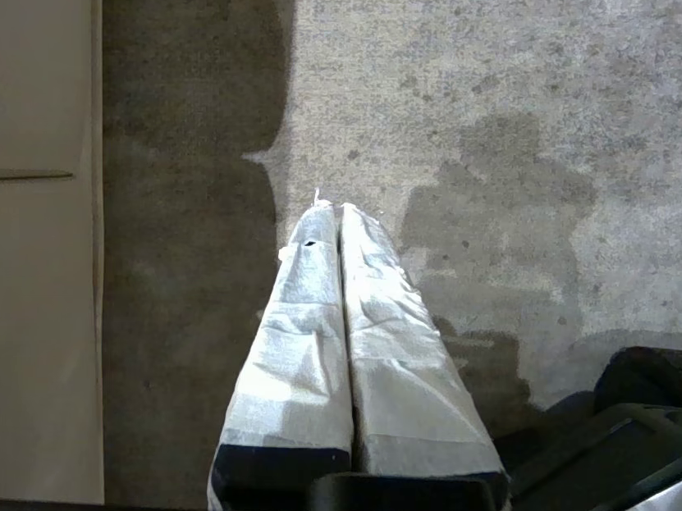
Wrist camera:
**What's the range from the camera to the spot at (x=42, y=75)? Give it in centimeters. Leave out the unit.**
26.0

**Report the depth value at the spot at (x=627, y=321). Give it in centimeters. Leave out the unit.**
55.9

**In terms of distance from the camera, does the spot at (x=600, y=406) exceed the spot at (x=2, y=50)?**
yes

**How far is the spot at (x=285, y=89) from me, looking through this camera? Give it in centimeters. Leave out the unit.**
50.2

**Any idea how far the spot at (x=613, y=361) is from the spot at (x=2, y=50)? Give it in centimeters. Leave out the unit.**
56.9

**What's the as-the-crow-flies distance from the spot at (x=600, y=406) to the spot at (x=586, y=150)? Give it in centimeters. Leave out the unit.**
25.3

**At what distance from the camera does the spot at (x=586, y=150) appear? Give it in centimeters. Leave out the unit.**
52.9

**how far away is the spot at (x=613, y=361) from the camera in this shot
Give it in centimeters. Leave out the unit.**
55.5

